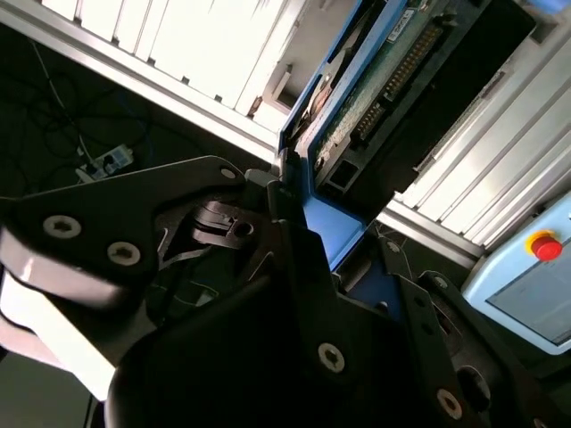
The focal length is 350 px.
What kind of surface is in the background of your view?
It is a bright, ribbed metal surface with long grooves.

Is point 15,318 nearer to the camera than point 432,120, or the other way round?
Going with point 15,318.

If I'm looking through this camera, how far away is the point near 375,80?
It's roughly 0.124 m from the lens.

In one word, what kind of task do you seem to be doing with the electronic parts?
Handling

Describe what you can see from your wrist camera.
My black gripper, fitted with several visible screws, fills much of the lower view and reaches toward a blue-edged holder containing electronic parts. Behind it are pale, ribbed metal surfaces and a dark area with cables. On the right is a light-blue device with a screen and a red button on a yellow base.

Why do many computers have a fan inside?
A fan moves air through the computer to keep its parts from overheating.

